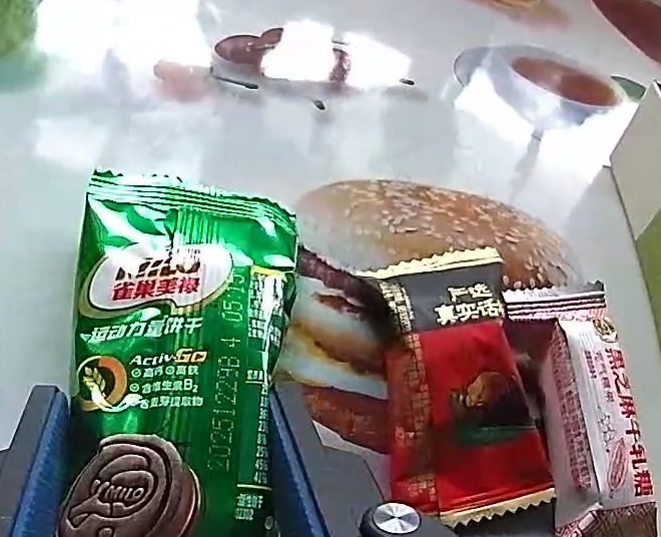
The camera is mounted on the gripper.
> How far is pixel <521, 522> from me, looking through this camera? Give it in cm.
12.8
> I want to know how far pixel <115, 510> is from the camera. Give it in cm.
9.7
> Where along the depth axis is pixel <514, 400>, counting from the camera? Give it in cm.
13.3
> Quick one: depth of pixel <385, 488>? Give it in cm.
12.7
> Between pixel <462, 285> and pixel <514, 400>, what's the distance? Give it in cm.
3.0
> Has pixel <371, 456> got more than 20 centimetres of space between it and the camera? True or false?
false
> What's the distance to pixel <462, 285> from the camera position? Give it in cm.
14.6
